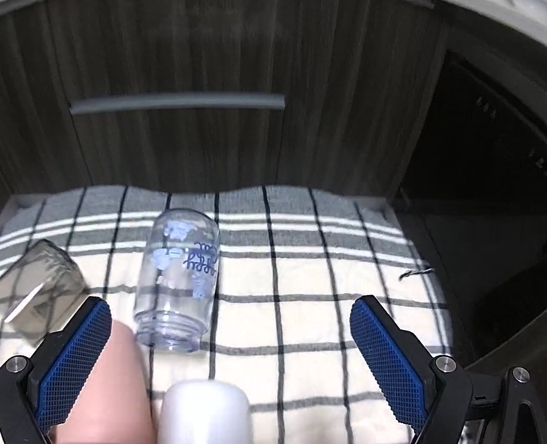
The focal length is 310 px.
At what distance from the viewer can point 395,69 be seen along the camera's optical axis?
0.700 metres

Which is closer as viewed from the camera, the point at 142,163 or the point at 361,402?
the point at 361,402

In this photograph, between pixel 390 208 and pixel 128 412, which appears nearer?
pixel 128 412

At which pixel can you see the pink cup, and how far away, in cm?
[110, 399], 16.1 cm

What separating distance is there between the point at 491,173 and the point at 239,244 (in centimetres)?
56.5

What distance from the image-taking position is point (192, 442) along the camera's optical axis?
0.153m

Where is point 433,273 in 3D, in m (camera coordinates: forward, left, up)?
(0.347, -0.201, -0.065)

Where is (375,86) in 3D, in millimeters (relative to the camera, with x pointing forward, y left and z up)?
(738, -283, 354)

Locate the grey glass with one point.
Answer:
(38, 292)

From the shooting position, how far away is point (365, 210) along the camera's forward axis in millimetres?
409

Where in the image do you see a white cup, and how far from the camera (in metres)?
(205, 427), 0.163 metres

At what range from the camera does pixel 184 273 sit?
0.786 ft

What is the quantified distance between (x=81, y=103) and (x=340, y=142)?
739 millimetres

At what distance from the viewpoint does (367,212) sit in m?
0.406

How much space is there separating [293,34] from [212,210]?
0.508m

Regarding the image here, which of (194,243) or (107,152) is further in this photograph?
(107,152)

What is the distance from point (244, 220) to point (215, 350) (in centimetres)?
16.3

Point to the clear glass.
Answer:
(178, 279)

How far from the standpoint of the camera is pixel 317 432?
8.57 inches

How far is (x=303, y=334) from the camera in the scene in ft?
0.925

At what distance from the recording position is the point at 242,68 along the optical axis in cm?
68.0
